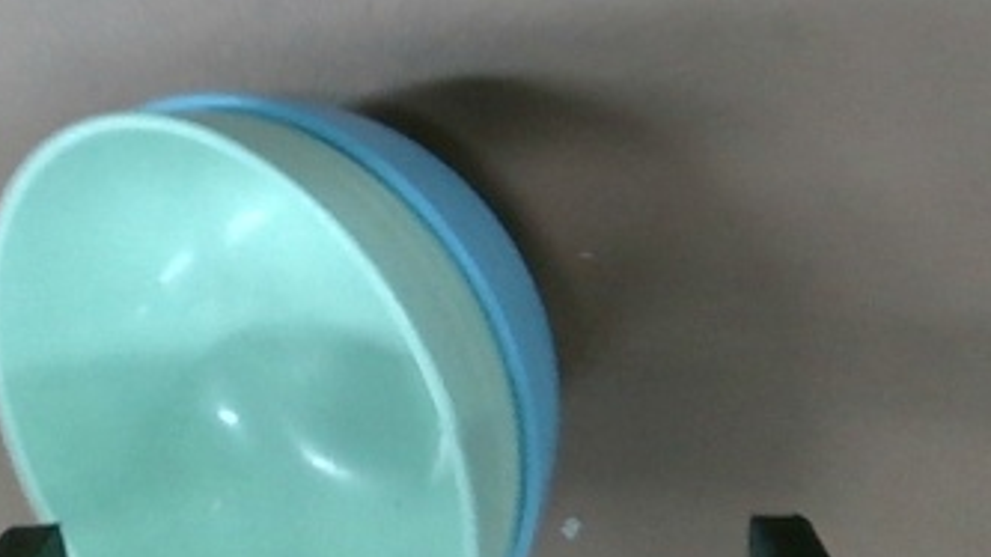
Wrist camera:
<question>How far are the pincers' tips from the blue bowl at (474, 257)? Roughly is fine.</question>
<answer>That's about 7 centimetres.</answer>
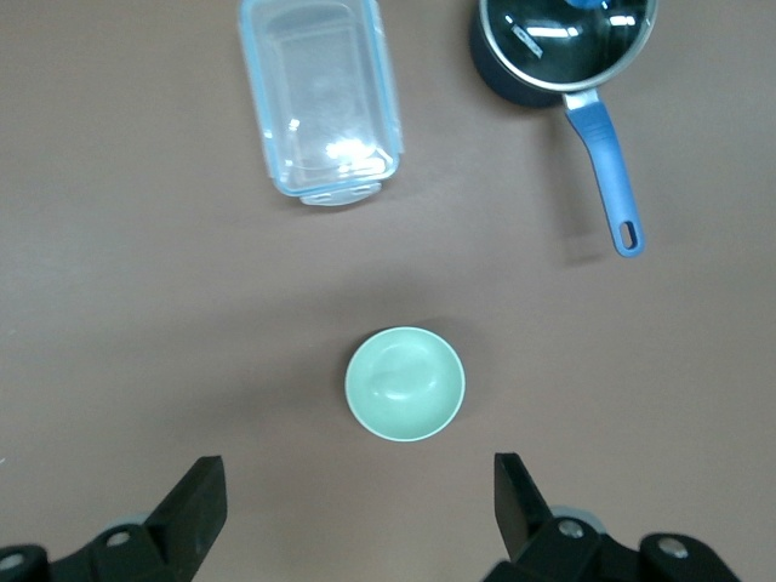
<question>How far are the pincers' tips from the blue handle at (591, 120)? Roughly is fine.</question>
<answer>That's about 44 centimetres.</answer>
